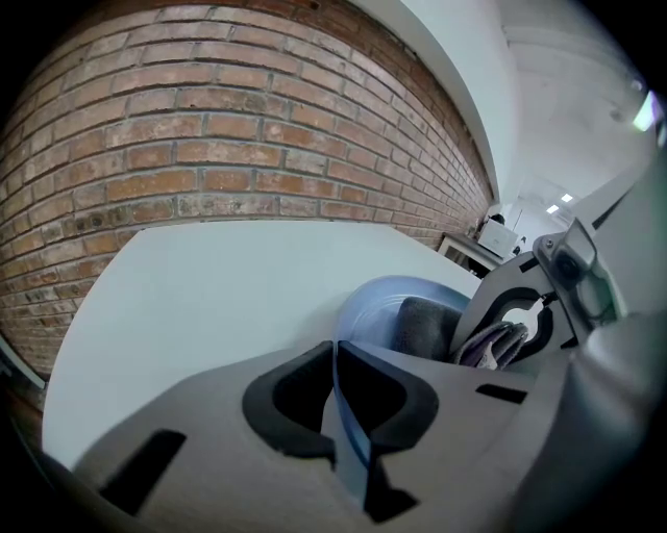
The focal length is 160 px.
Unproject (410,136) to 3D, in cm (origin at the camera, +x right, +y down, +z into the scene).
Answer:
(29.3, -49.5, 46.8)

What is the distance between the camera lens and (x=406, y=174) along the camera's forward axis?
56.6 centimetres

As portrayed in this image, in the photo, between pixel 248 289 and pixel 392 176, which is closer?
pixel 248 289

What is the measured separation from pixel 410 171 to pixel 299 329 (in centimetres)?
71.3

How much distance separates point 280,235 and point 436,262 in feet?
1.372

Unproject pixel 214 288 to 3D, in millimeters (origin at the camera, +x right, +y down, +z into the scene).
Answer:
(-146, 29, 165)

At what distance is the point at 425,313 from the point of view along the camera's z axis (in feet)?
0.467

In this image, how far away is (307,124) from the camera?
12.07 inches

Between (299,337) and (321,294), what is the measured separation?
0.234 feet

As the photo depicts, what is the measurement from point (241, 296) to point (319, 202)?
0.361m

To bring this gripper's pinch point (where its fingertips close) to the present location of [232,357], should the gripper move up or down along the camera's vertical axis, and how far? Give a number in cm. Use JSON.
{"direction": "down", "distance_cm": 2.6}

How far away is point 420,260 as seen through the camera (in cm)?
38.6

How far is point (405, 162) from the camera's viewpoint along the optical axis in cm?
53.0

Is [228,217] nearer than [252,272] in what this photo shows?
No

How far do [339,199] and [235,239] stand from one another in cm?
33.0

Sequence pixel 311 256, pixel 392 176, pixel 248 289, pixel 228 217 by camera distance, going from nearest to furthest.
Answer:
pixel 248 289
pixel 311 256
pixel 228 217
pixel 392 176

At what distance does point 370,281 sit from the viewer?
6.74 inches

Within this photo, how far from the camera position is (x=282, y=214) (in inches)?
16.08

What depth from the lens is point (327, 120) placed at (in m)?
0.321

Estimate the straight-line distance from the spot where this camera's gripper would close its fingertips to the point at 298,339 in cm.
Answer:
5.7

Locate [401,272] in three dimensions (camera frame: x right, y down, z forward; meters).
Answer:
(0.140, 0.014, 0.308)

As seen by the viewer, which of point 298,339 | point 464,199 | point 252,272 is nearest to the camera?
point 298,339

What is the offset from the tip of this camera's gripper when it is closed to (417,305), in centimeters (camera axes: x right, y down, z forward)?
(7.9, -1.2, 4.0)

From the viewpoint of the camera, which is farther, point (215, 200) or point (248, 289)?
point (215, 200)

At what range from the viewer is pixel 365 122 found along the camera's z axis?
0.367 m

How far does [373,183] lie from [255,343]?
56.4 cm

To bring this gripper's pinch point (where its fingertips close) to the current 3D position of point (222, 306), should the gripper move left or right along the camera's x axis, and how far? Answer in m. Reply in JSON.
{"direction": "left", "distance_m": 0.130}
